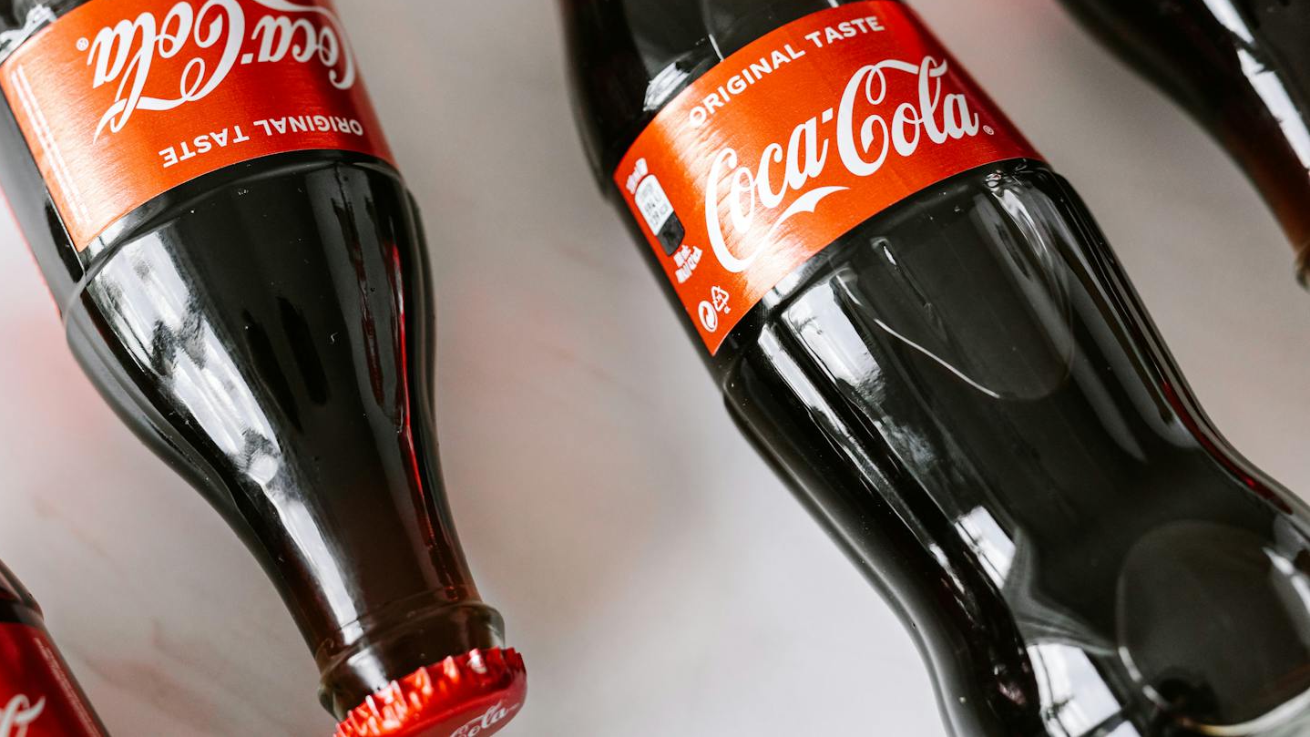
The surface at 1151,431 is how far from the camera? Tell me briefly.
I'd say 15.0 inches.
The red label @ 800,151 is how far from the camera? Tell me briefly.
About 15.2 inches from the camera.
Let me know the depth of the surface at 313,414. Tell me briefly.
Depth: 15.2 inches.
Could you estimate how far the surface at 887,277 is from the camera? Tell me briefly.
15.0 inches, roughly.
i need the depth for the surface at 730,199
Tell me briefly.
15.3 inches or so.
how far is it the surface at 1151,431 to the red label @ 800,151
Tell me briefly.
3.1 inches
